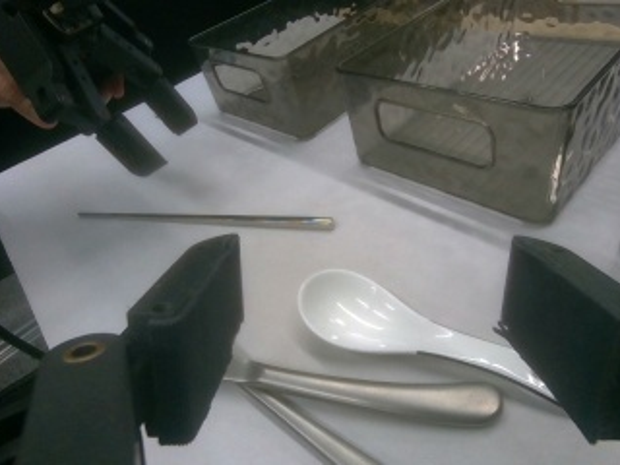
**Question:** The spot at [473, 134] — depth?
**Answer:** 30.1 centimeters

**Question:** Estimate depth: the spot at [70, 330].
**Answer:** 27.9 centimeters

**Question:** Where along the depth axis is the spot at [183, 225], counting from the camera?
**Answer:** 33.1 centimeters

**Question:** From where this photo was taken, how far away is the spot at [349, 146]?
**Answer:** 35.2 centimeters

**Question:** As seen in the photo, which lies farther from the camera: the spot at [603, 59] or the spot at [495, 297]?
**Answer:** the spot at [603, 59]

**Question:** What's the z-distance of the spot at [553, 289] from the camera?
**Answer:** 8.1 centimeters

